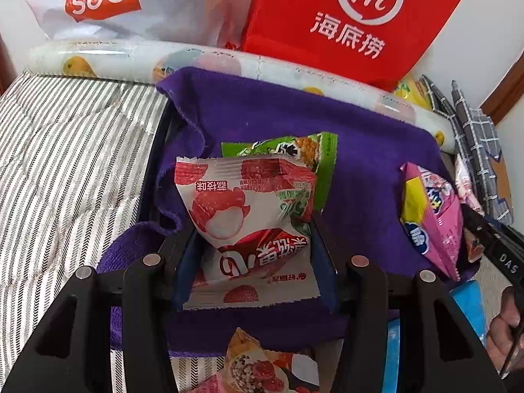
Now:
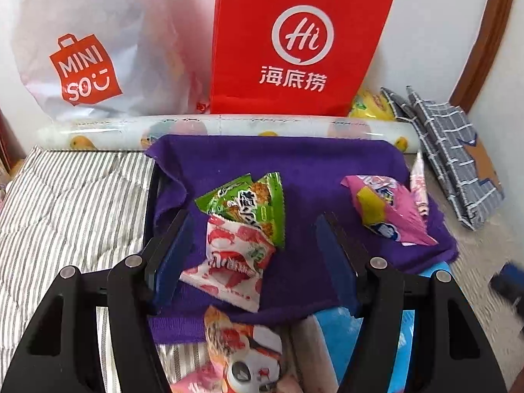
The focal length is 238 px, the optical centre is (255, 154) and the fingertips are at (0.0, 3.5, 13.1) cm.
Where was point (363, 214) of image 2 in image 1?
[404, 206]
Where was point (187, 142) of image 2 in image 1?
[215, 80]
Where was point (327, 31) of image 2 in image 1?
out of view
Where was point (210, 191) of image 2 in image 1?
[238, 143]
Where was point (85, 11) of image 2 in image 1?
out of view
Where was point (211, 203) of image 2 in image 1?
[239, 154]
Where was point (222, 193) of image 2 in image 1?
[256, 144]
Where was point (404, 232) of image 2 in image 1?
[432, 246]
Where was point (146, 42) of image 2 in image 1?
out of view
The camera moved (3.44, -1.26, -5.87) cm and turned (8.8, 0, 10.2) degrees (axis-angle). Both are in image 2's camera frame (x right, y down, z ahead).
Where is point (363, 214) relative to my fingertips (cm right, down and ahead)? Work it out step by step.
Match in image 1: (404, 206)
Lens distortion: too large to triangulate
Estimated depth ≈ 23.3 cm
Right of the camera ≈ 11.6 cm
Down from the camera ≈ 6.5 cm
From the fingertips = (right, down, depth) − fingertips = (11.6, 6.5, 23.3) − (0.0, 3.5, 13.1) = (11.6, 3.0, 10.2) cm
Between the fingers? no
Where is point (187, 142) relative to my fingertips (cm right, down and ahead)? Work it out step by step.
Match in image 1: (215, 80)
Lens distortion: small
With the camera's turn undone = (215, 80) rotated by (-8.8, 0, -10.2) degrees = (207, 126)
Parallax in x = 207 − 187 = 20 px
Pixels from centre = 207 − 255 = -48 px
Depth = (focal length × move right − pixels from centre × move ahead) ÷ parallax = (238 × 3.44 − (-48) × (-5.87)) ÷ 20 = (818.72 − 281.76) ÷ 20 = 536.96 ÷ 20 = 26.8 cm
Right of the camera ≈ -7.9 cm
Down from the camera ≈ -1.4 cm
From the fingertips = (right, down, depth) − fingertips = (-7.9, -1.4, 26.8) − (0.0, 3.5, 13.1) = (-7.9, -4.9, 13.7) cm
Between the fingers? no
